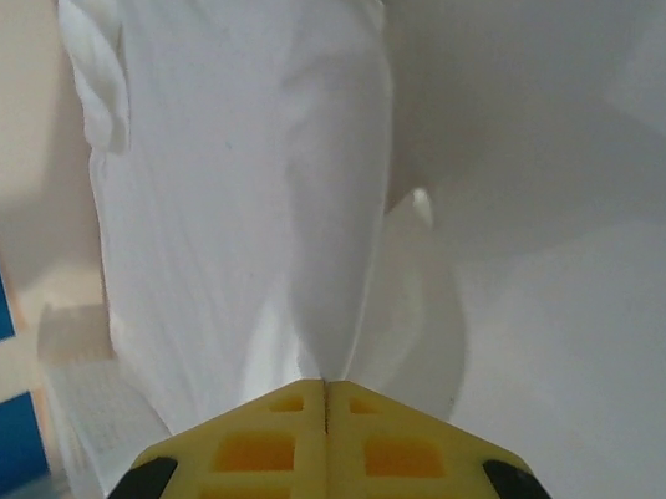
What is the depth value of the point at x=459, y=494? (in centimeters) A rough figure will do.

6

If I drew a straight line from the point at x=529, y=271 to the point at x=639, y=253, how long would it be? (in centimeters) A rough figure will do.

4

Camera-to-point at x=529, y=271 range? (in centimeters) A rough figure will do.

20

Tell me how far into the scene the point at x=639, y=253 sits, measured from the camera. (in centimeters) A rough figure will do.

17

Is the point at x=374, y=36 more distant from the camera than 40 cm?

No

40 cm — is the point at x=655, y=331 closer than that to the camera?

Yes

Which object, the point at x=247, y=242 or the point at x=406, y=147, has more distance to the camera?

point at x=247, y=242

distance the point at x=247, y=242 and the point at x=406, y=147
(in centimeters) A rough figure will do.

17

